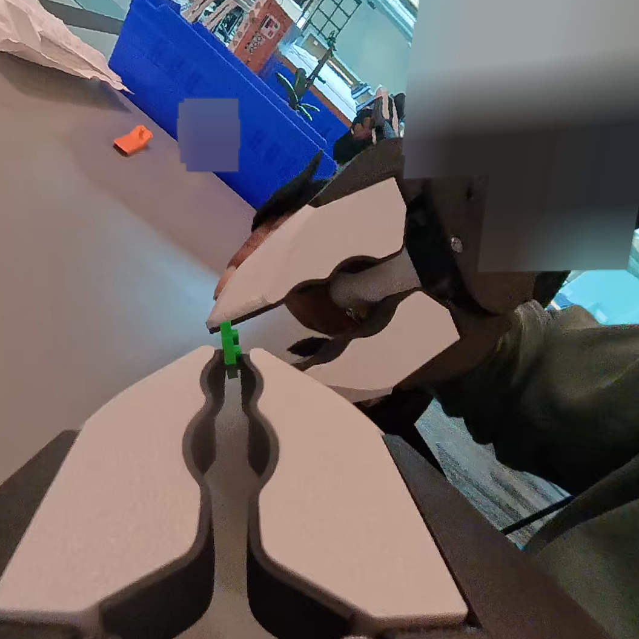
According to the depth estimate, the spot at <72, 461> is eight centimetres from the camera.
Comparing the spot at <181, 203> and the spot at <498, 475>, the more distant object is the spot at <498, 475>.
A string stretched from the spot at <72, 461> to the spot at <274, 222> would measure fifteen centimetres.
